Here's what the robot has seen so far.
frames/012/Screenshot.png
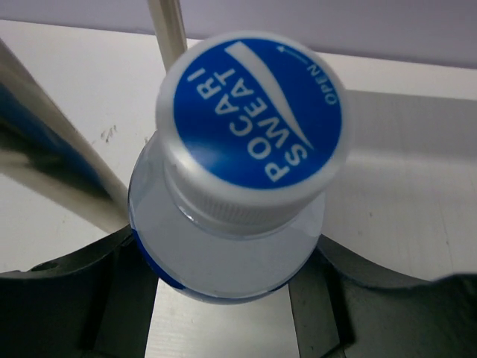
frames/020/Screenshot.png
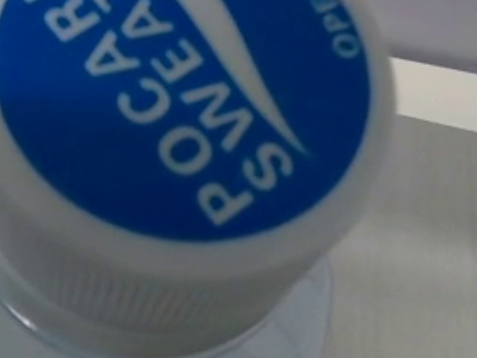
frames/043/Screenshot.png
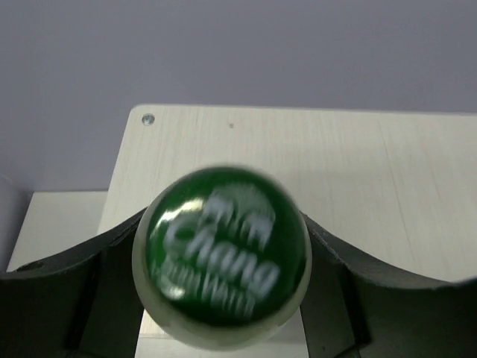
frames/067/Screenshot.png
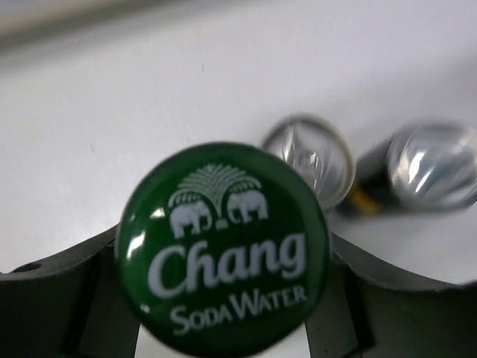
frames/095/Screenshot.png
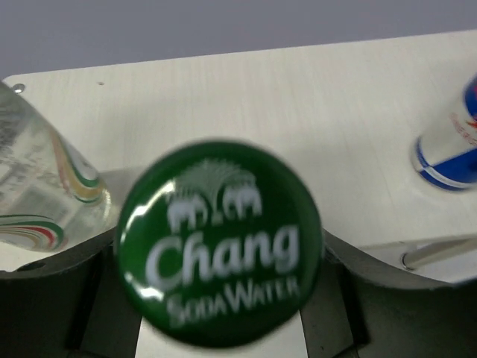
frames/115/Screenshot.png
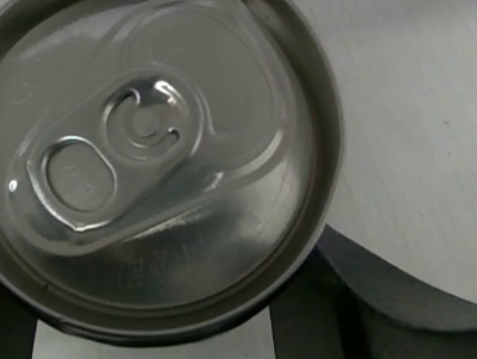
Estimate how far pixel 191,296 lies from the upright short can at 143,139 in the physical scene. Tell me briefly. Close to 2.8cm.
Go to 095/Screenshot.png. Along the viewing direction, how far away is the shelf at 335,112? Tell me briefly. The shelf at 335,112 sits about 24.9cm away.
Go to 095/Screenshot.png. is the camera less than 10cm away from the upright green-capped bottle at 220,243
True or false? True
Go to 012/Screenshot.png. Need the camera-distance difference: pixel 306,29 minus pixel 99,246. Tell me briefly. Depth difference is 29.2cm.
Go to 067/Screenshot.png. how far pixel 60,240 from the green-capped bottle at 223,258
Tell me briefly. ~29.2cm
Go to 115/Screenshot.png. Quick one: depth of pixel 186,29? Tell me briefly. Maybe 10.0cm.
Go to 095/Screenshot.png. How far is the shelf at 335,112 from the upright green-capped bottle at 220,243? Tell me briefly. approx 21.0cm
